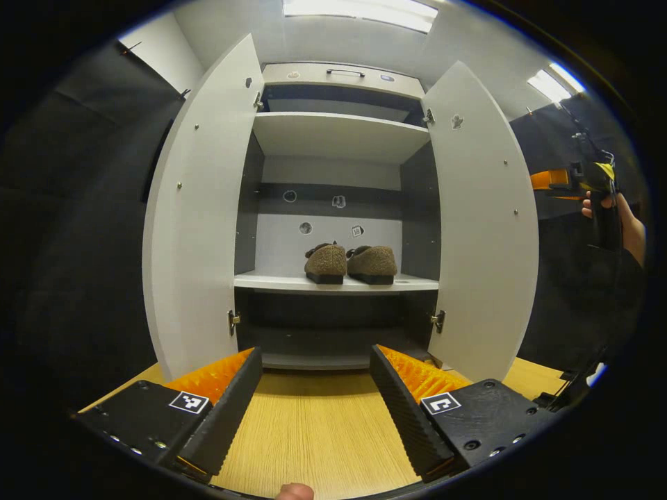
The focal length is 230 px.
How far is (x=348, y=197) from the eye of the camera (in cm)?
72.7

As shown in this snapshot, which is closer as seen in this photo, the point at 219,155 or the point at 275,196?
the point at 219,155

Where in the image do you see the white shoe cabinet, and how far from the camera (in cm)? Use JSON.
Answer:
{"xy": [335, 135], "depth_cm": 56.2}

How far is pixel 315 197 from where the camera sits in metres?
0.715

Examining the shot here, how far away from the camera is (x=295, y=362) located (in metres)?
0.448

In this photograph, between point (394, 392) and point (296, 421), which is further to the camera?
point (296, 421)

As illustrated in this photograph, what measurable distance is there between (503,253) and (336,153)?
0.604m

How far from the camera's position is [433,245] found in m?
0.526

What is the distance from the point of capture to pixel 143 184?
64.4cm

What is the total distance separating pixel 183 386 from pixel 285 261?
0.660m

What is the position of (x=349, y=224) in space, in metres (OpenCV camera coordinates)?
(0.055, -0.096, 0.734)

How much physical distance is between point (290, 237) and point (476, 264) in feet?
1.816

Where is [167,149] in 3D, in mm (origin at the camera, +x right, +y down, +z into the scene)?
(-182, -129, 172)

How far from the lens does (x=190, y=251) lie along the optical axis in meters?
0.249

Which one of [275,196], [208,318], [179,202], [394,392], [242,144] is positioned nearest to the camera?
[394,392]

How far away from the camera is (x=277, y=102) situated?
57.5 centimetres

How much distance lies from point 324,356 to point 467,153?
614 millimetres

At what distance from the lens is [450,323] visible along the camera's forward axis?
16.03 inches
